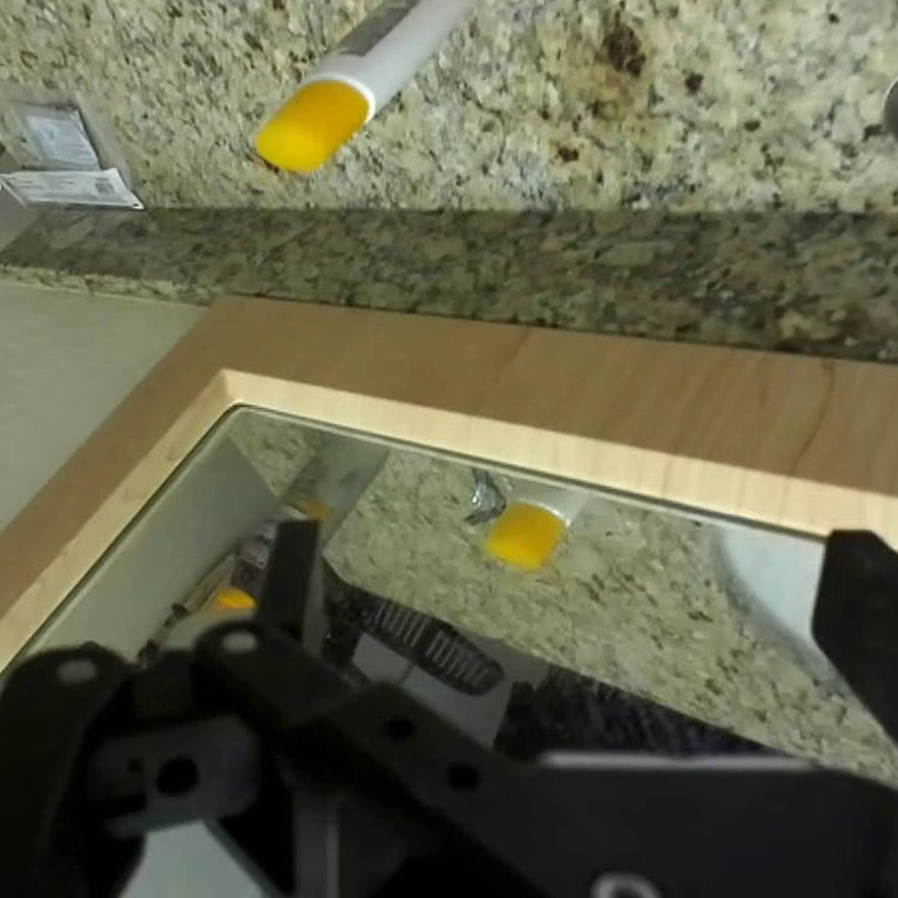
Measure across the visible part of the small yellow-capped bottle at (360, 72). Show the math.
Actual size: about 2.9 cm
Edge pixels: (335, 48), (389, 100)
Apparent size = sqrt((389 - 335)^2 + (100 - 48)^2) = 75 px
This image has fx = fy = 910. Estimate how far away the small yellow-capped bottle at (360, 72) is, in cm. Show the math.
Depth = focal length * actual size / apparent size = 910 * 2.9 / 75 = 35.2 cm
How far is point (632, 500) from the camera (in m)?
0.33
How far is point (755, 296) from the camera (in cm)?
34.7
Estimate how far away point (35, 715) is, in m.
0.10
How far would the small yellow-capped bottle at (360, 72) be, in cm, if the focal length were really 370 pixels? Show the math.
Depth = focal length * actual size / apparent size = 370 * 2.9 / 75 = 14.3 cm
